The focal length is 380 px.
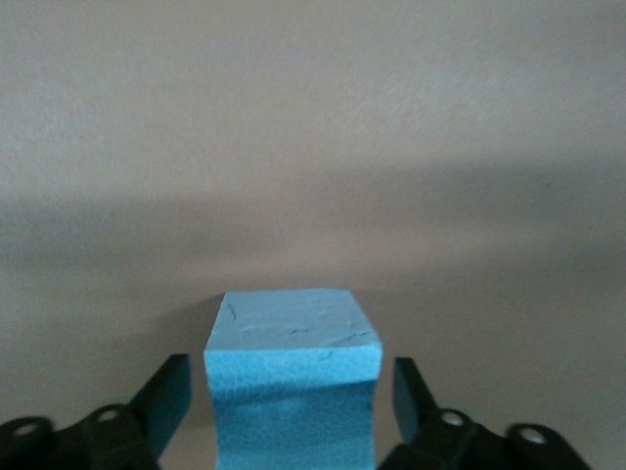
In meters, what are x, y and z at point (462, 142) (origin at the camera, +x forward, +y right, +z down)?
(0.173, 0.067, -0.044)

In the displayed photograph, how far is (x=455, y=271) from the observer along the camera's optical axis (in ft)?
0.605

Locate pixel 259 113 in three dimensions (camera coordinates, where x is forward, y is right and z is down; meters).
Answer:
(0.159, -0.024, -0.053)

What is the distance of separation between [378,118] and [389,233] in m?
0.052

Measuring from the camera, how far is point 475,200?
17.9 centimetres

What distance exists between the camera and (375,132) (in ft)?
0.549

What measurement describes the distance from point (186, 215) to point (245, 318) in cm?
5.2

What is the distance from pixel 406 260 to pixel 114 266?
13.1cm

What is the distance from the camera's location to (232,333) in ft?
0.448

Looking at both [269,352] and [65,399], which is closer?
[269,352]

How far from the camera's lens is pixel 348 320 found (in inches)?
5.85

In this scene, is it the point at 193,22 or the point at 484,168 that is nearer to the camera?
the point at 193,22

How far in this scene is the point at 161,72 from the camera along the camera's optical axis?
5.96 inches

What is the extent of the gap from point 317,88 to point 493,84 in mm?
80

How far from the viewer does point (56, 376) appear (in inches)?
6.64

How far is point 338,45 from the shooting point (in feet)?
0.519

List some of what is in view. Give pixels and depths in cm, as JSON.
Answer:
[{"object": "blue block", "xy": [291, 377], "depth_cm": 12.9}]

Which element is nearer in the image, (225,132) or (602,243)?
(225,132)
